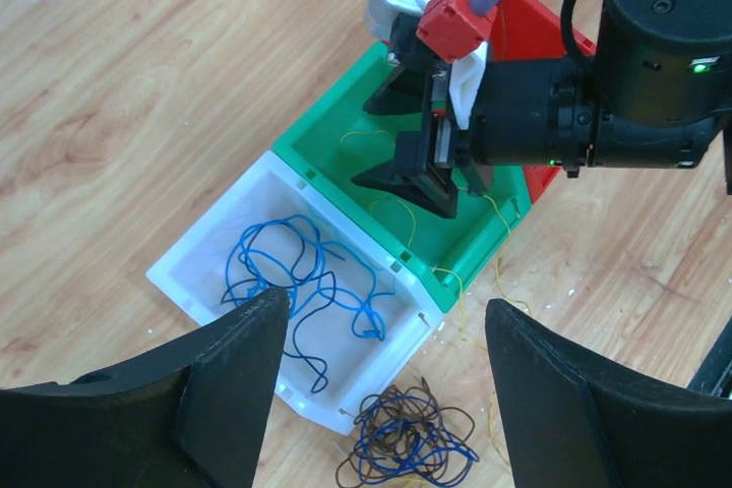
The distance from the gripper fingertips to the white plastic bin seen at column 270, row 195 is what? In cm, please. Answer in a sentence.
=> The white plastic bin seen at column 270, row 195 lies roughly 22.1 cm from the fingertips.
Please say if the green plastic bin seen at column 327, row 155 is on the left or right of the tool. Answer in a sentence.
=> To center on the green plastic bin seen at column 327, row 155, the arm must translate left.
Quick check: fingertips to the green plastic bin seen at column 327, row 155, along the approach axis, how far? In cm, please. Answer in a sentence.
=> The forward offset of the green plastic bin seen at column 327, row 155 from the gripper's fingertips along the tool axis is 23.3 cm.
